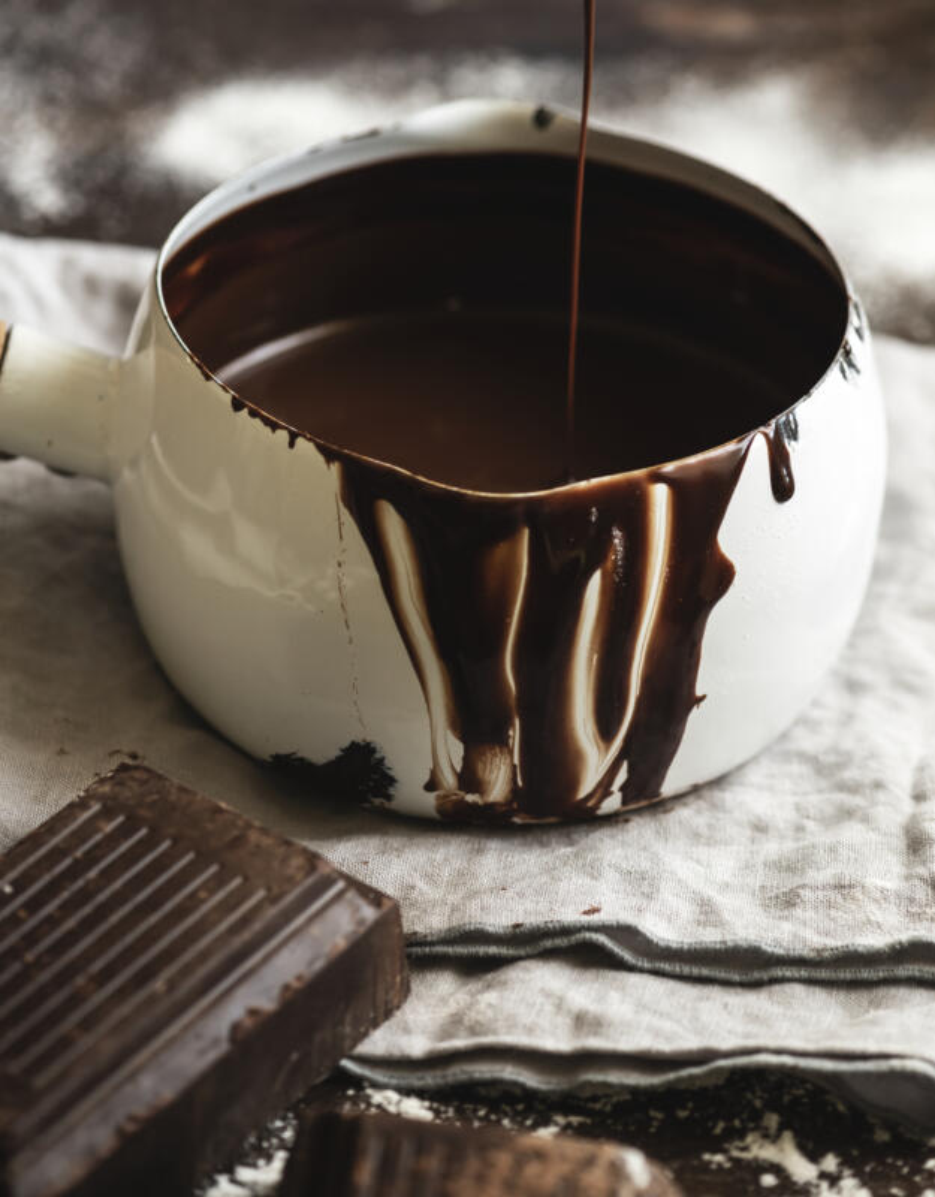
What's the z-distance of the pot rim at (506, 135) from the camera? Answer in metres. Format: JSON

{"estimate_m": 0.507}

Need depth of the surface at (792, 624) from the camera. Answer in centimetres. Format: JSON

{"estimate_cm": 44.5}

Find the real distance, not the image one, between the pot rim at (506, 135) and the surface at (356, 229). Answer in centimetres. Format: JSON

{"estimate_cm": 3.7}

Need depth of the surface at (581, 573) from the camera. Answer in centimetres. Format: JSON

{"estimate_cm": 42.0}

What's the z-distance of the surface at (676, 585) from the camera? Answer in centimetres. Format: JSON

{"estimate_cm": 42.6}

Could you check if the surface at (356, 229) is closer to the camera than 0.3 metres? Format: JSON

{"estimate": false}

